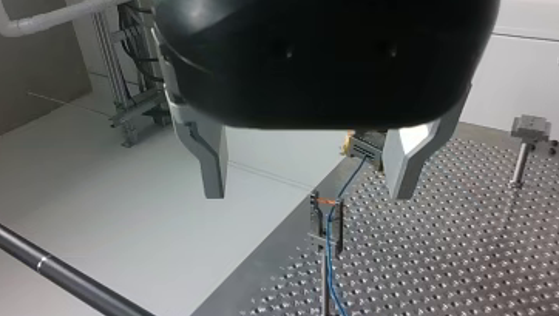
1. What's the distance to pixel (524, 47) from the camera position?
Looks like 46.3 in.
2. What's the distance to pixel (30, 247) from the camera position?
Looks like 26.4 in.
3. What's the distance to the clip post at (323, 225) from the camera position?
Looks like 17.6 in.
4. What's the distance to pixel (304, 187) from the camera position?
Looks like 74.0 in.
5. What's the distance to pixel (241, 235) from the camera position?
Looks like 66.4 in.
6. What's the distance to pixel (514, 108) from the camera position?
Looks like 49.4 in.
